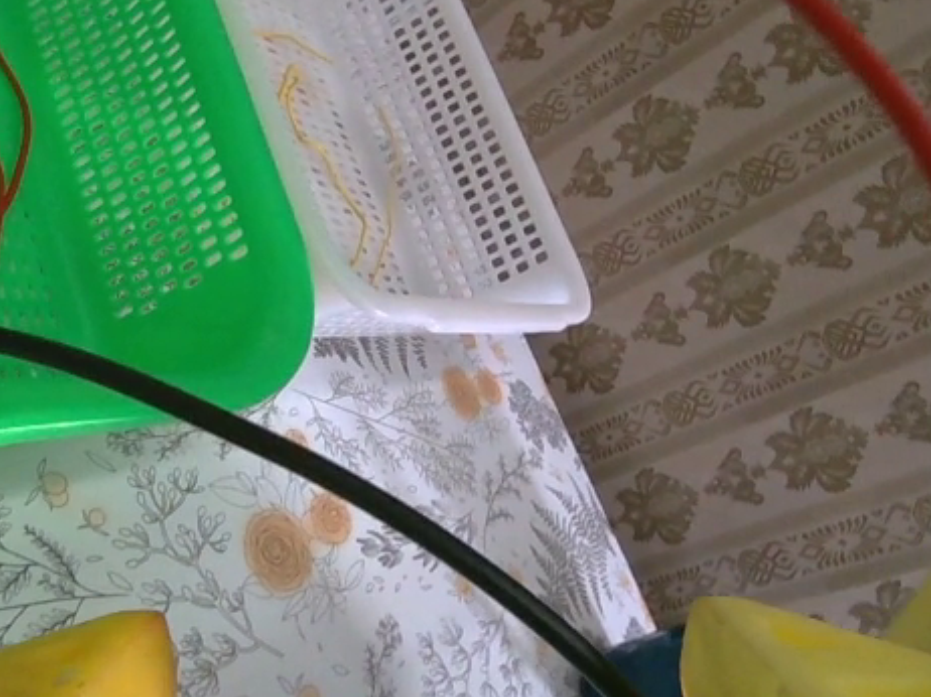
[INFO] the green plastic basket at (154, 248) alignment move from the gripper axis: 0.109 m left, then 0.028 m down
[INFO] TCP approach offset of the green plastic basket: 0.237 m
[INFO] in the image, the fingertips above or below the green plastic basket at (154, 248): below
